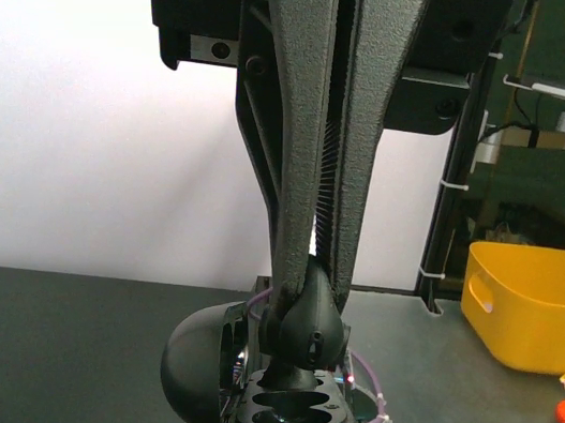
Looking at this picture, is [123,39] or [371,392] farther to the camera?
[123,39]

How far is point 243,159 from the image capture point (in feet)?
2.32

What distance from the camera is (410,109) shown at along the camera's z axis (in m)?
0.15

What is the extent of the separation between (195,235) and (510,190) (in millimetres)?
2241

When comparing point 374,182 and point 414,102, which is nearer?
point 414,102

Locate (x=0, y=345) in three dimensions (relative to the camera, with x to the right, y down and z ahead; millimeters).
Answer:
(-331, 157, 551)

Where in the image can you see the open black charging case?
(288, 410)

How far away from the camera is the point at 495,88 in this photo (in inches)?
27.49

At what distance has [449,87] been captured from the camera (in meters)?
0.14

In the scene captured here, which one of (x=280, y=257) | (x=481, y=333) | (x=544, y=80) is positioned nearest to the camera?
(x=280, y=257)

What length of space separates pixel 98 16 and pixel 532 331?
71.8 cm

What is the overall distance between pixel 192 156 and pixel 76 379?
34.0 cm

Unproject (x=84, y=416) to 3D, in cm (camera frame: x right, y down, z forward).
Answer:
(-19.7, 20.4, 46.7)

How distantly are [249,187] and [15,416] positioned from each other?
1.351ft

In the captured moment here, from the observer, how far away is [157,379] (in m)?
0.53

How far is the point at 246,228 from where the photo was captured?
2.436ft

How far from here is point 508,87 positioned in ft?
2.30

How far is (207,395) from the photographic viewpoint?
0.08 meters
